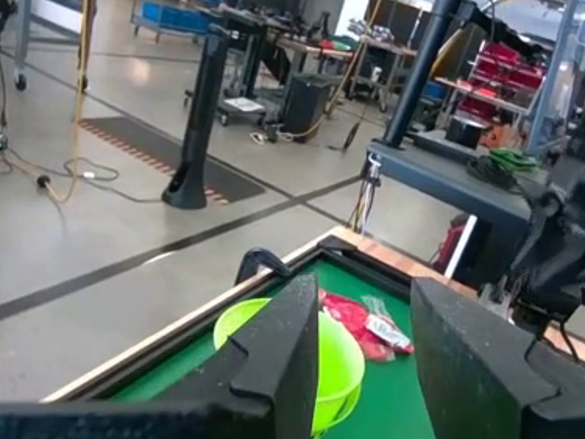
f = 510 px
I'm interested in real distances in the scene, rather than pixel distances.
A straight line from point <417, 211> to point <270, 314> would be 13 ft long.
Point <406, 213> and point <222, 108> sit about 7 ft from each other.
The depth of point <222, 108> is 16 ft.
